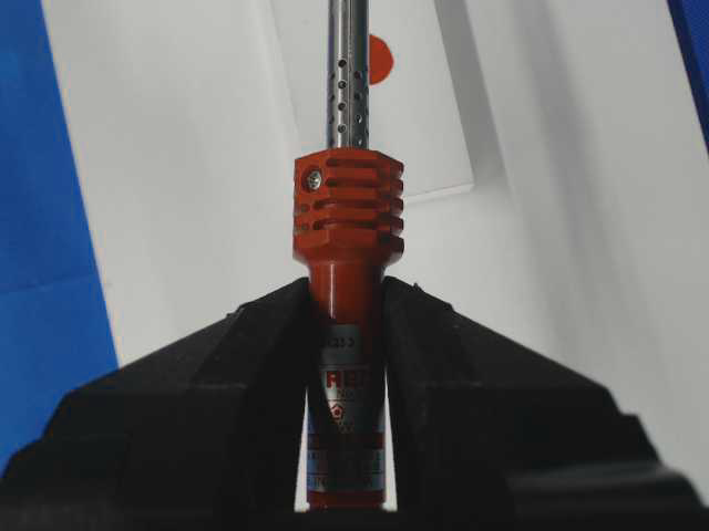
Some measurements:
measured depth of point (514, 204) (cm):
26.3
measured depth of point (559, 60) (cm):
26.9
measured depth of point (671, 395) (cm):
25.5
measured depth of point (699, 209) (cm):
26.1
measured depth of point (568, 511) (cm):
6.5
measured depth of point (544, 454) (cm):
7.3
